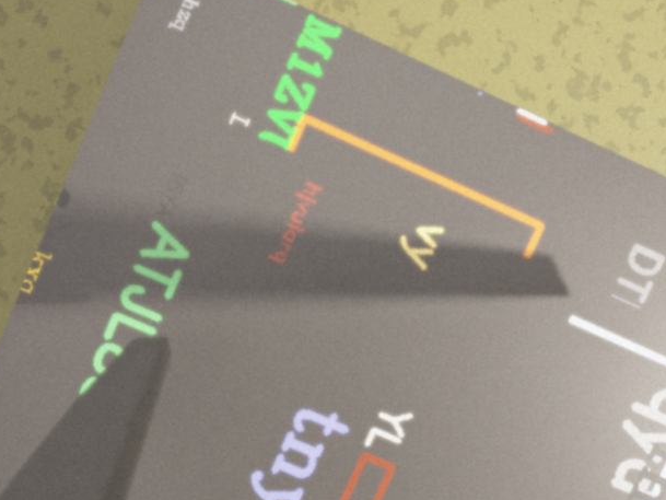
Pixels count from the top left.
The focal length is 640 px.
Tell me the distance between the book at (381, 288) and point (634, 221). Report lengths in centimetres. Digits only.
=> 4.4
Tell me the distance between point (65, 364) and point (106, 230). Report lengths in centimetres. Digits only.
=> 2.4
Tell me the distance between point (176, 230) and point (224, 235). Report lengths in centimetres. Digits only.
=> 0.8
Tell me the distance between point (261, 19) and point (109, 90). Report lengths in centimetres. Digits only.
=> 2.7
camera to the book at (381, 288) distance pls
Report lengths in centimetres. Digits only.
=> 10.6
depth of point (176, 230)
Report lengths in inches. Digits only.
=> 4.2
